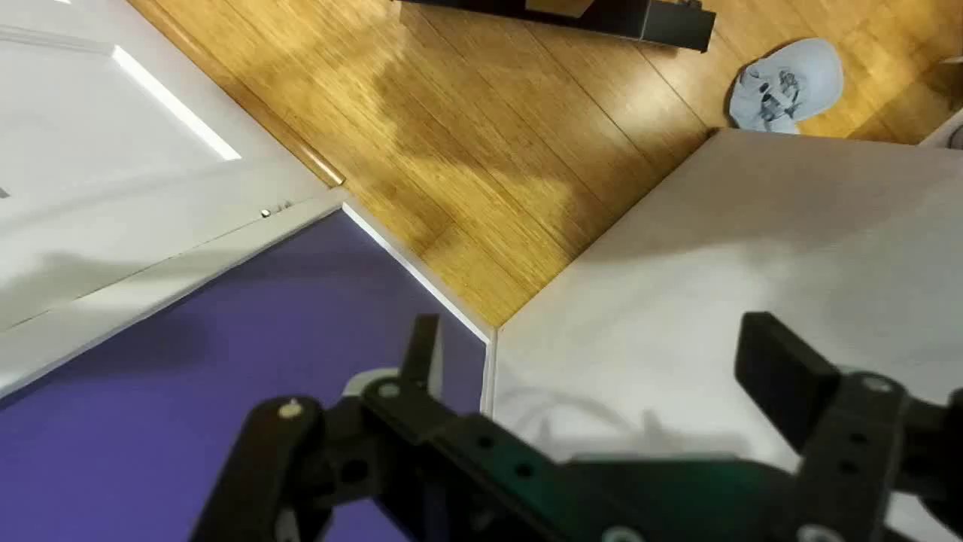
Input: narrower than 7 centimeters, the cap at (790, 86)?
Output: no
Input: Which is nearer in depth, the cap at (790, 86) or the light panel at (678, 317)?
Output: the light panel
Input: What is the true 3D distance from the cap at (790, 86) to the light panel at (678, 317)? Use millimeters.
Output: 483 millimeters
